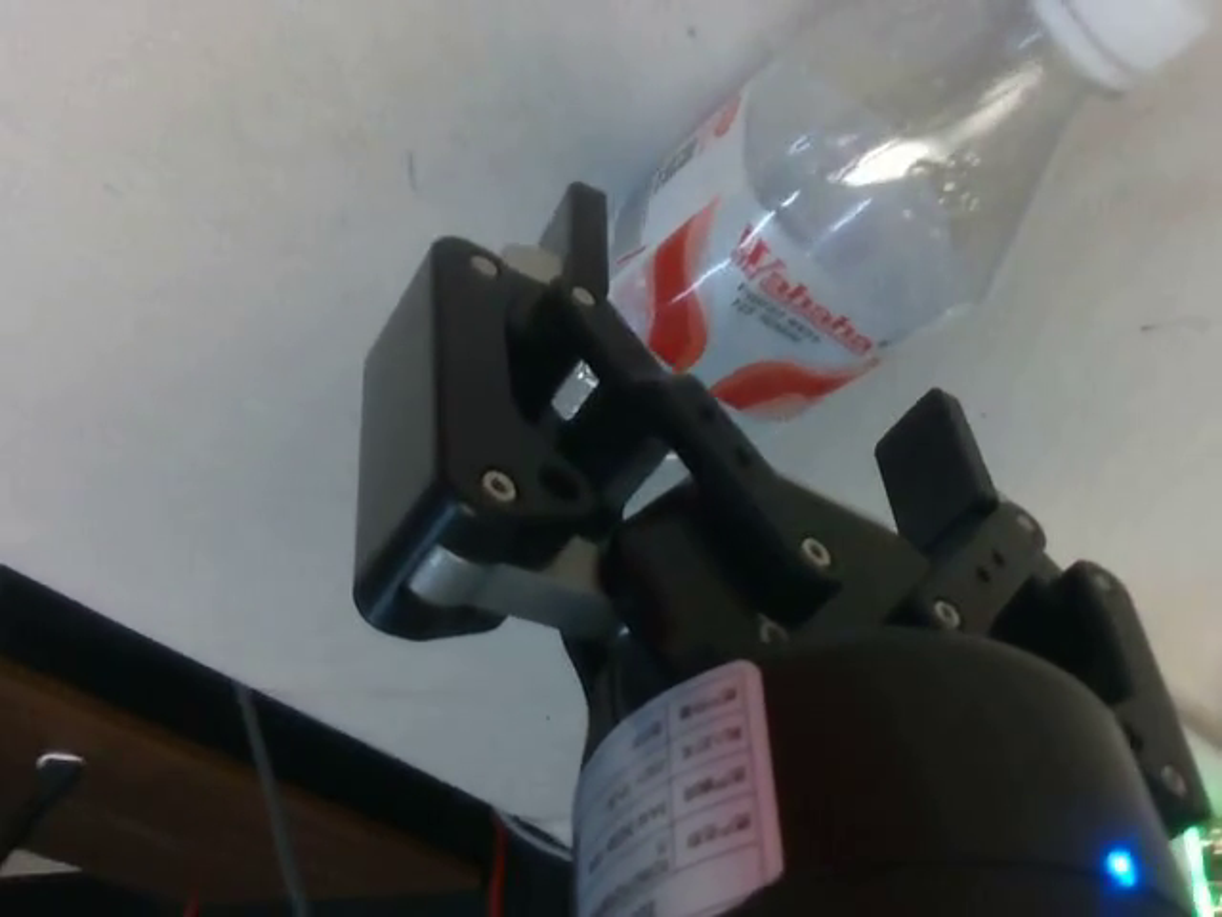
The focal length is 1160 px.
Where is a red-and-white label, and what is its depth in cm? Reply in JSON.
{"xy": [718, 291], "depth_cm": 24.4}
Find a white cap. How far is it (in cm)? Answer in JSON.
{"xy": [1117, 39], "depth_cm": 20.0}
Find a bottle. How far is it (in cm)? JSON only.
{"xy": [846, 201], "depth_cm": 22.5}
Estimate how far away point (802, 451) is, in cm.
39.3
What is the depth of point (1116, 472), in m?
0.393
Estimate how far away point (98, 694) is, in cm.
76.0
